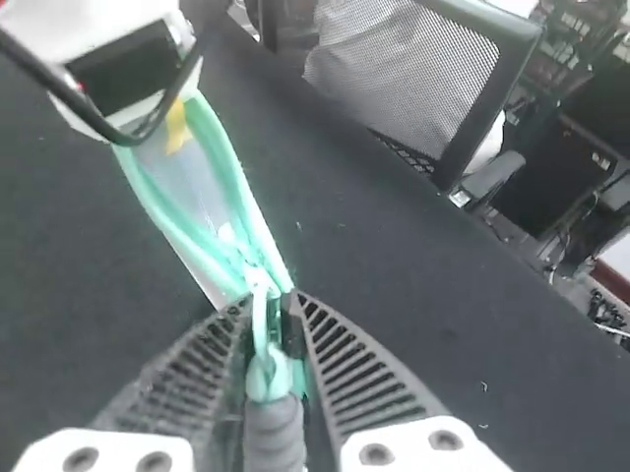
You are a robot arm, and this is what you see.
At what distance from the camera does the spot at column 242, row 119 appear?
Options: 50.6 centimetres | 102.6 centimetres | 24.9 centimetres
-> 50.6 centimetres
which of the spot at column 524, row 370 and the spot at column 333, row 340 does the camera see from farther away
Options: the spot at column 524, row 370 | the spot at column 333, row 340
-> the spot at column 524, row 370
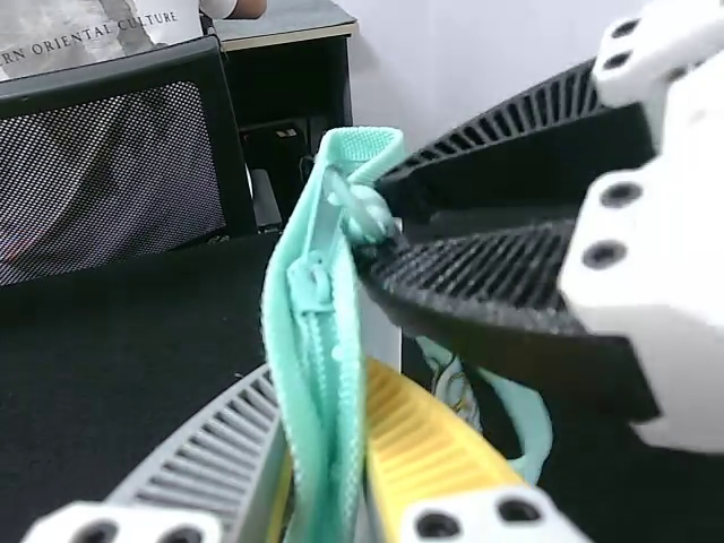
At what distance from the camera does the spot at column 700, row 460 appear?
Options: 5.6 centimetres | 28.9 centimetres | 16.7 centimetres | 9.7 centimetres
-> 28.9 centimetres
which of the spot at column 623, row 348 and the spot at column 128, row 444 does the camera see from farther away
Options: the spot at column 623, row 348 | the spot at column 128, row 444
-> the spot at column 128, row 444
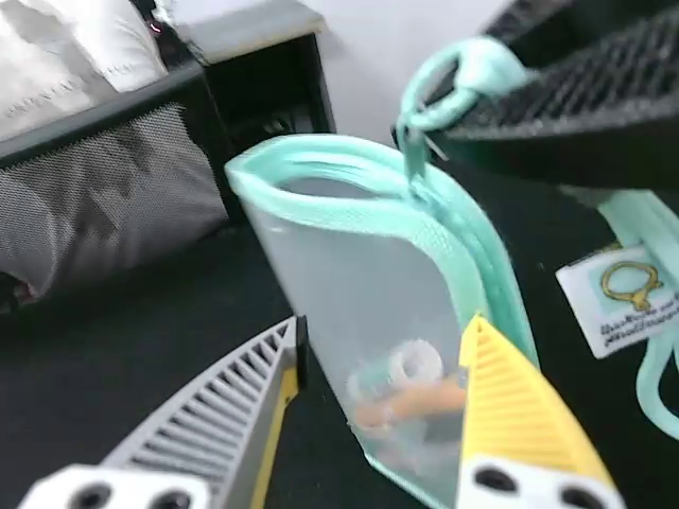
At what distance from the camera does the spot at column 331, row 441 appear?
Options: 32.6 centimetres | 15.7 centimetres
-> 32.6 centimetres
which of the spot at column 87, row 126 and the spot at column 357, row 438 does the camera see from farther away
Options: the spot at column 357, row 438 | the spot at column 87, row 126
-> the spot at column 87, row 126
